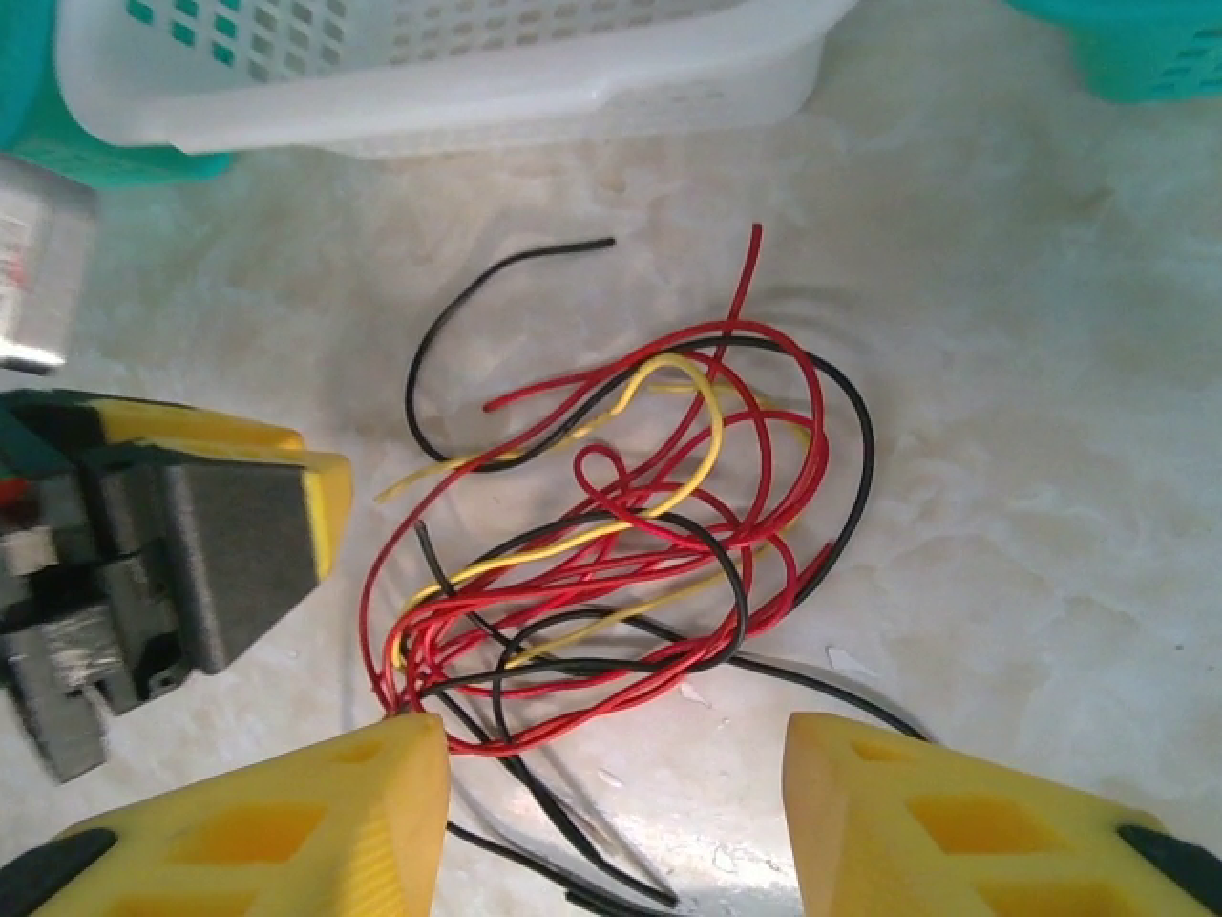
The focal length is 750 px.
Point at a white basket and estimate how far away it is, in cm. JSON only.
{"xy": [363, 77], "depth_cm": 19.1}
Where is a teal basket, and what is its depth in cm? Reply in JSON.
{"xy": [1142, 48], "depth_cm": 17.7}
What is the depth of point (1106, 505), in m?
0.209
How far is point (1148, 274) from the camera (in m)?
0.209
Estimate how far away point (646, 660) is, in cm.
25.2
